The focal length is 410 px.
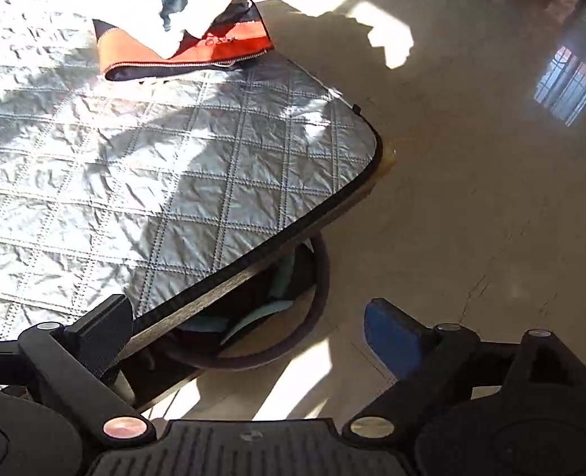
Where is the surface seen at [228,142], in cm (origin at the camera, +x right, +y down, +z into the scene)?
(-6.2, -9.2, 39.5)

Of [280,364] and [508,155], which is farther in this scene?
[508,155]

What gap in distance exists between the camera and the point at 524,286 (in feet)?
3.09

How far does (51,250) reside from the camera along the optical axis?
29.4cm

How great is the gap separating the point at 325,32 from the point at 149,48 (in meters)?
1.17

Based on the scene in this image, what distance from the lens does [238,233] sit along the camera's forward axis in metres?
0.34

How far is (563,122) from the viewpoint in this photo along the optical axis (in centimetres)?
150.1

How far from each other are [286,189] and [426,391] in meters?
0.32

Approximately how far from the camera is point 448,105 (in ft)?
4.26

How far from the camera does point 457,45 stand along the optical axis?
5.305 ft

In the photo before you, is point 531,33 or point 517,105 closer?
point 517,105

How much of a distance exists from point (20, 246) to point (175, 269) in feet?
0.43

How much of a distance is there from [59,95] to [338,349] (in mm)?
606

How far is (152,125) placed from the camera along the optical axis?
1.277 feet

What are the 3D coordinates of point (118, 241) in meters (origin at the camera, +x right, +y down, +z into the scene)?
(-0.138, 0.004, 0.313)

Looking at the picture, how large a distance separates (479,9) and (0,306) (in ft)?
8.61

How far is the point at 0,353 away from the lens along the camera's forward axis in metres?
0.07

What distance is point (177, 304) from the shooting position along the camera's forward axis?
299 mm

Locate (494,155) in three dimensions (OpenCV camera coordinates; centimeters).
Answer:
(65.1, -25.0, 121.3)

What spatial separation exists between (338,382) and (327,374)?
25 mm

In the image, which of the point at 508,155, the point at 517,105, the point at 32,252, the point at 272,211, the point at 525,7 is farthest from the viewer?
the point at 525,7

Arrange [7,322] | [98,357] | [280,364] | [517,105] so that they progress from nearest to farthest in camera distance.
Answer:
[98,357], [7,322], [280,364], [517,105]

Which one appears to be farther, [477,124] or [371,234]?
[477,124]
